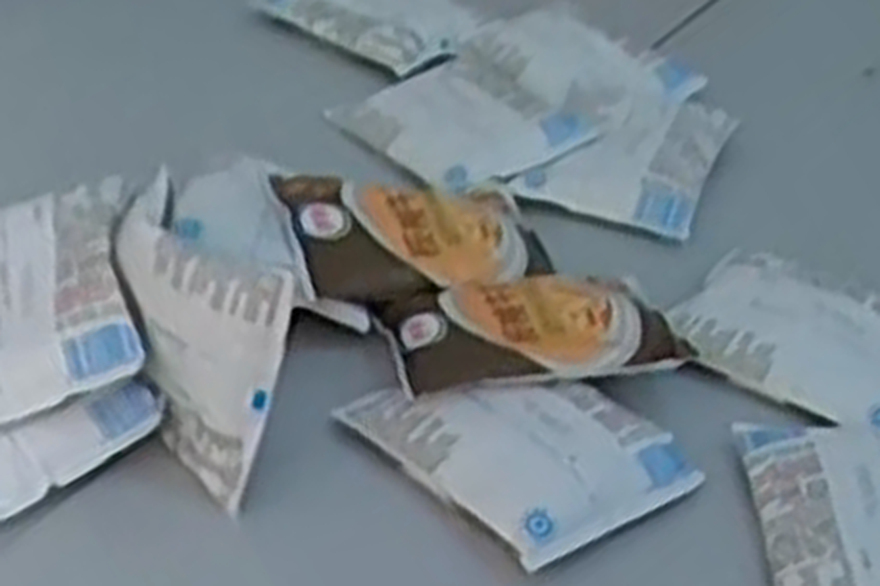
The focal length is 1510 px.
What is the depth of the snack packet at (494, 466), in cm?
62.4
